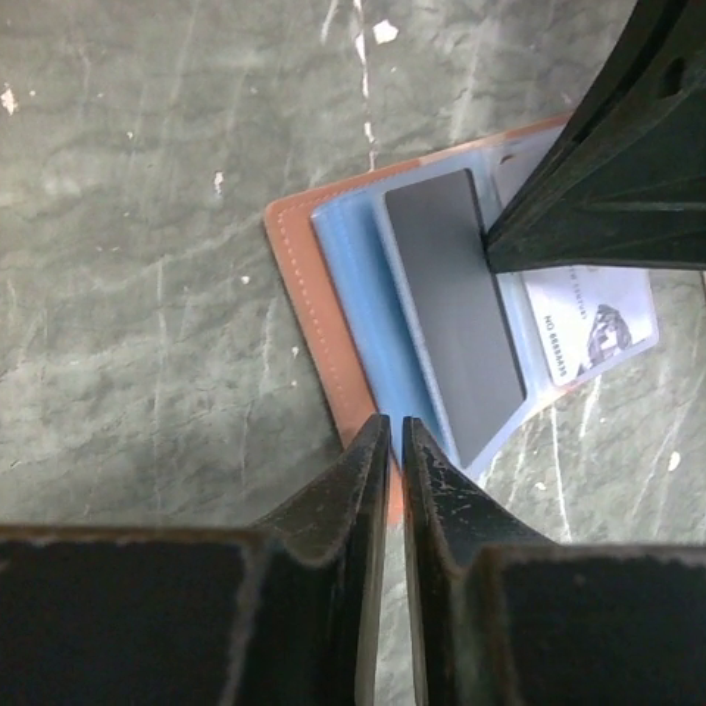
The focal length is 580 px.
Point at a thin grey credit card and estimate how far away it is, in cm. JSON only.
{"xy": [452, 305], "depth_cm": 18.3}
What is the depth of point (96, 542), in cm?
3.4
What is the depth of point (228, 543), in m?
0.034
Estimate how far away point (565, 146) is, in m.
0.167
